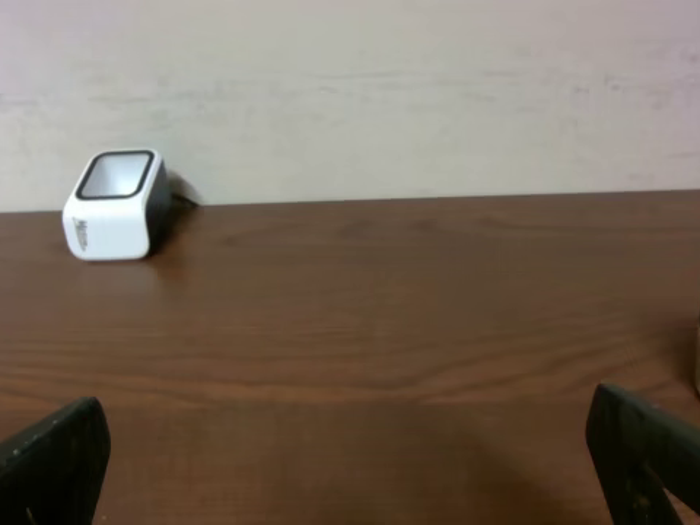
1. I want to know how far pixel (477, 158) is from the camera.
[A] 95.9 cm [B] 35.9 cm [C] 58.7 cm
[C] 58.7 cm
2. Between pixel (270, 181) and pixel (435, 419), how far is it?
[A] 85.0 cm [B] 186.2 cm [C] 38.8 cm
[C] 38.8 cm
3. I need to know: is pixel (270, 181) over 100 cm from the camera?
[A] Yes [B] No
[B] No
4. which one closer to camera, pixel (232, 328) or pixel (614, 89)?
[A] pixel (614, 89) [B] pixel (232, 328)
[B] pixel (232, 328)
